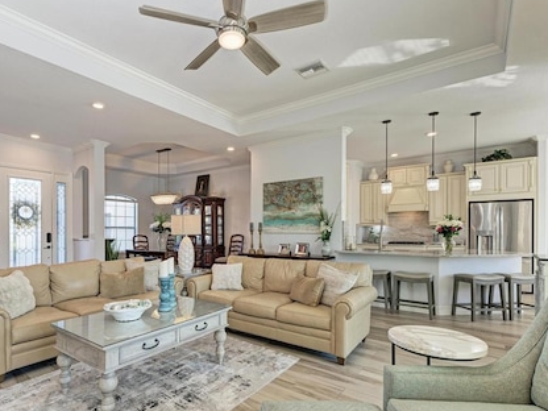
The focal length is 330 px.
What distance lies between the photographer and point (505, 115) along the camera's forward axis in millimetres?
5184

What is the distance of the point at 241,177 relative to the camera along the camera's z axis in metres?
8.26

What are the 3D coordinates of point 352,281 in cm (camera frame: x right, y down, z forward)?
(76, 78, 343)

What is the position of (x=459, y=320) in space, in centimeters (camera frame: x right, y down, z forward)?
(240, 156, 467)

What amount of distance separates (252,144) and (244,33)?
12.2 feet

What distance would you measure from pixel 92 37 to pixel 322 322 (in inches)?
136

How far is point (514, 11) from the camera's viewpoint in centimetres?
269

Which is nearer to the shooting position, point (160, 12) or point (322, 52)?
point (160, 12)

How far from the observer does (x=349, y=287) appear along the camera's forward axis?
341 centimetres

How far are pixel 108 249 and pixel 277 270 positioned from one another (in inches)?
121

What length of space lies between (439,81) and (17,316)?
4892 millimetres

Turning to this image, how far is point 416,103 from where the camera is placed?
448cm

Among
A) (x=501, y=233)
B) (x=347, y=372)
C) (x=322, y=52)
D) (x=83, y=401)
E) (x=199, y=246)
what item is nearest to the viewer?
(x=83, y=401)

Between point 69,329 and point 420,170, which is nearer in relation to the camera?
point 69,329

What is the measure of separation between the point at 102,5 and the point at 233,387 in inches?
128

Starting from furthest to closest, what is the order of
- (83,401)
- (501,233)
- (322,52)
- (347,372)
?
(501,233)
(322,52)
(347,372)
(83,401)

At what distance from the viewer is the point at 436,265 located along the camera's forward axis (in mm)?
5017

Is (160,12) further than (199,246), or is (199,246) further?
(199,246)

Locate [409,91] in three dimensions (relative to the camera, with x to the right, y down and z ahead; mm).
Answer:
(1510, -1298, 4223)

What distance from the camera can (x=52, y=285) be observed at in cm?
312

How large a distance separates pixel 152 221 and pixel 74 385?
672 cm

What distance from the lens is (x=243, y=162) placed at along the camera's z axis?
796 centimetres

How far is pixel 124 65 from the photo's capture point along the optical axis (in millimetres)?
3569
